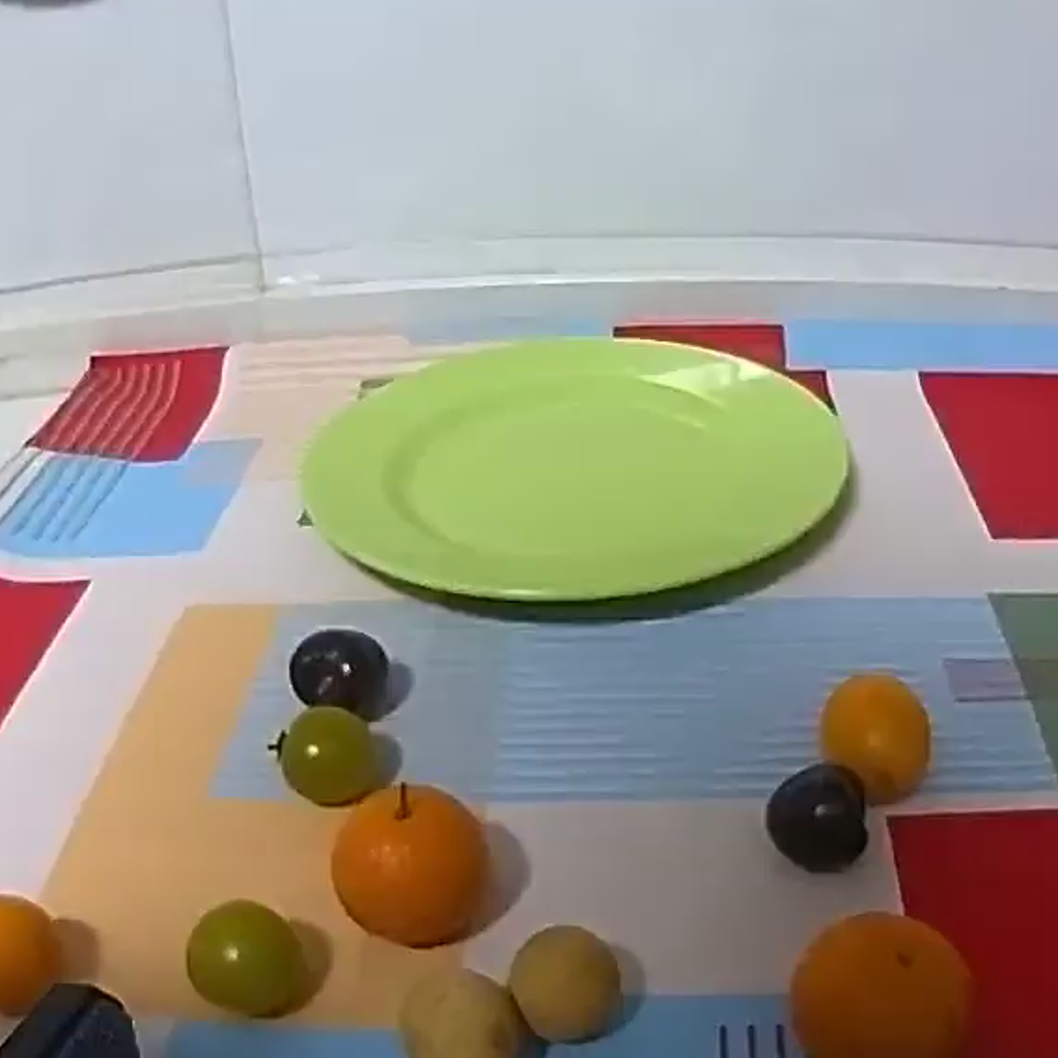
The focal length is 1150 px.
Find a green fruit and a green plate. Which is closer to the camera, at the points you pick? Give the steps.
Green fruit: at (247, 960), depth ≈ 25.3 cm
Green plate: at (527, 471), depth ≈ 46.8 cm
Comparison: 25.3 < 46.8
Answer: green fruit
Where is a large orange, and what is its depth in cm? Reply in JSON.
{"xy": [879, 984], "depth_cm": 22.7}
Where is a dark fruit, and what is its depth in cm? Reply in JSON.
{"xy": [818, 808], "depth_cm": 28.7}
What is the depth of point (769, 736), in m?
0.34
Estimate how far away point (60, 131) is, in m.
0.52
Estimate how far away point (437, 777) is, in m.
0.33
